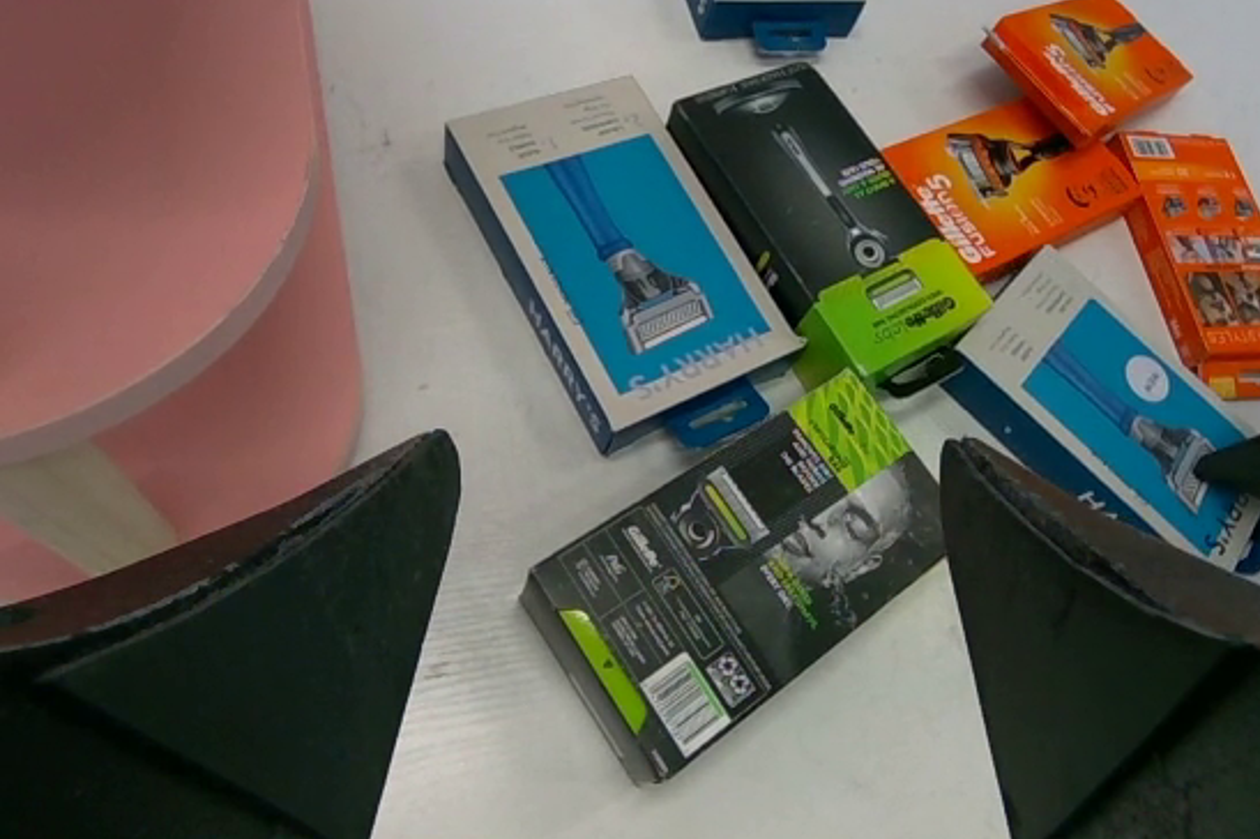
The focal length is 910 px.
Operator: Which side of the black-lime pack at (708, 595) is the inner side, facing the orange pack at (996, 176), in the image, right or left?
Robot: right
Operator: If the orange pack at (996, 176) were dragged vertically to the bottom of the photo, would the bottom-left quarter contain it?
Robot: no
Operator: In the picture, is moving to the orange cardboard razor box at (1235, 312) from the centre a move towards or away from the right edge?
Robot: towards
Operator: Should the photographer's focus distance for the black-lime pack at (708, 595) be set farther or nearer compared with that for the orange pack at (996, 176)?
Robot: nearer
